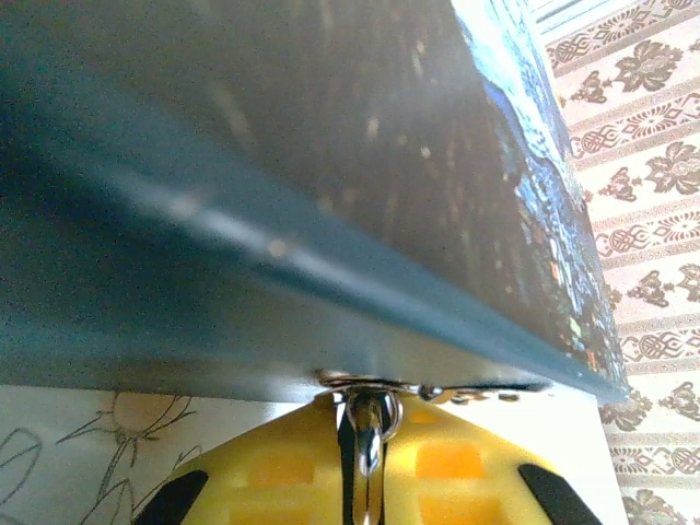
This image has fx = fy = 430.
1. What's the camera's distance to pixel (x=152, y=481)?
around 81 millimetres
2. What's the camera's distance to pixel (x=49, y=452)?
around 69 millimetres
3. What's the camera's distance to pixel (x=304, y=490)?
around 59 millimetres
